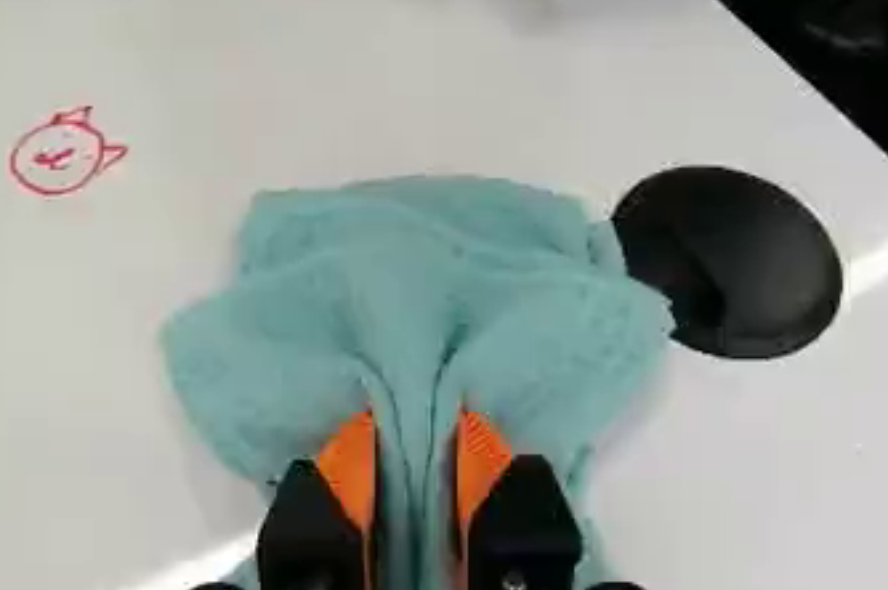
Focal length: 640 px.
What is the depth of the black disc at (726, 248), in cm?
25.7
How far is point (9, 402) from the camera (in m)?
0.23
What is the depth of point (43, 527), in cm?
20.5
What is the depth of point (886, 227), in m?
0.26
